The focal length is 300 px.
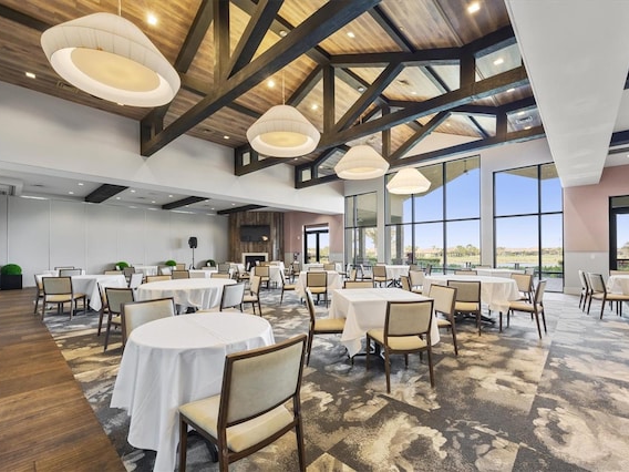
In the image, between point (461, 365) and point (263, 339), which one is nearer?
point (263, 339)

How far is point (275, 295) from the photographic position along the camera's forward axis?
29.3 feet

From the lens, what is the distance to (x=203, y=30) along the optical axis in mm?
4794

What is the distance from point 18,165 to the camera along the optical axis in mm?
5731

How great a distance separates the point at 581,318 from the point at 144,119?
33.2 ft

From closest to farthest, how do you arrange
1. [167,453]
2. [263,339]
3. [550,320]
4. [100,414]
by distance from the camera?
[167,453], [263,339], [100,414], [550,320]

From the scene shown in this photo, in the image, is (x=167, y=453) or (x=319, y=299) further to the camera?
(x=319, y=299)

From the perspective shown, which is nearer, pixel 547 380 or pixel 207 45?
pixel 547 380

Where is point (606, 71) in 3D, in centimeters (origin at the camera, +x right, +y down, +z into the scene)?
(301, -170, 305)

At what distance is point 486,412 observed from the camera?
8.17 feet

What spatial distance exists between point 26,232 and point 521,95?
16005 millimetres

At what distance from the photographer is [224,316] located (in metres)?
2.66

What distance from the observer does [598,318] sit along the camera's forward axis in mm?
5694

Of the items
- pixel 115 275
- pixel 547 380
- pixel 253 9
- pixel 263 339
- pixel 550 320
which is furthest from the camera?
pixel 115 275

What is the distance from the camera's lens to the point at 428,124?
7.46 m

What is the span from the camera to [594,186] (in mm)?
8294

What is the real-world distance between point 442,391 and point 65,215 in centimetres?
1465

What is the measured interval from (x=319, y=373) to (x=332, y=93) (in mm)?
5231

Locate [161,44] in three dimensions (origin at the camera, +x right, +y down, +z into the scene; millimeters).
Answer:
(-2640, -3294, 5253)

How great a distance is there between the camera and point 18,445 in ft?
7.09

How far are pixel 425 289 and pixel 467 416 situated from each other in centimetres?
338

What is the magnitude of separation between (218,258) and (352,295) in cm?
1433

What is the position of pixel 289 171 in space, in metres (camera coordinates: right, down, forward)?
(-0.92, -2.42, 11.32)
